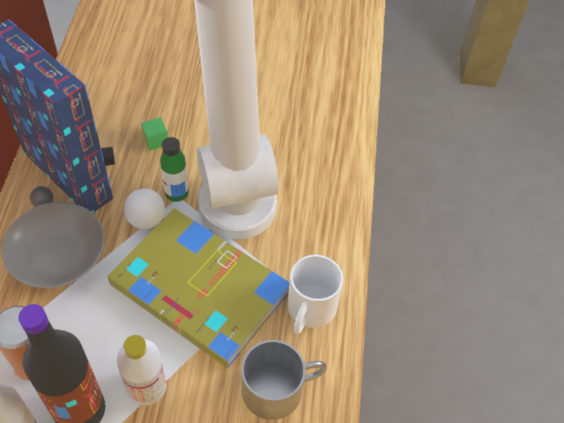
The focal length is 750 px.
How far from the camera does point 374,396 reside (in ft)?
6.023

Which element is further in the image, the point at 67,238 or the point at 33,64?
the point at 67,238

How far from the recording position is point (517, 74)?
8.165 feet

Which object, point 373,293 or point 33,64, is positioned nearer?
point 33,64

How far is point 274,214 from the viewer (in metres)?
1.289

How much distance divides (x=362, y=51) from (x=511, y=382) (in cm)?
91.3

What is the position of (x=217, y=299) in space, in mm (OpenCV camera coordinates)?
(-102, 138, 1173)

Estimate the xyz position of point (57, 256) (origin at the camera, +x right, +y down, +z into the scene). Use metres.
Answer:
(-0.372, 0.075, 1.232)

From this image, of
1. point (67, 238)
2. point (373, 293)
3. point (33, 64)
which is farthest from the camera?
point (373, 293)

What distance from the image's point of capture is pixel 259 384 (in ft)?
3.682

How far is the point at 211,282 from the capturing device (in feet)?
3.904

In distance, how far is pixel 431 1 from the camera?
8.800 feet

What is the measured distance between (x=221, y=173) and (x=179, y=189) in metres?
0.145

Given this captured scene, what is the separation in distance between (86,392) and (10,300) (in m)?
0.284

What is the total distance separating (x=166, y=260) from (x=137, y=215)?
3.55 inches

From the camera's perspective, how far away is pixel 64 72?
3.567ft

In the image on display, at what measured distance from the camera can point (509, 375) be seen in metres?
1.882
